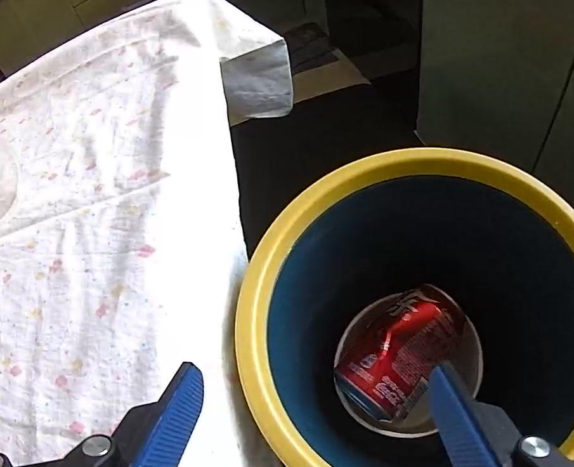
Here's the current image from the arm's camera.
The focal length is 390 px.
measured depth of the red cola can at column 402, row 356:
10.9 inches
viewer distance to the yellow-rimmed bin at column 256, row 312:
8.4 inches
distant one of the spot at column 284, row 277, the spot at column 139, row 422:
The spot at column 284, row 277
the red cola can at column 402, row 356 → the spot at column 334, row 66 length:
50.4 inches
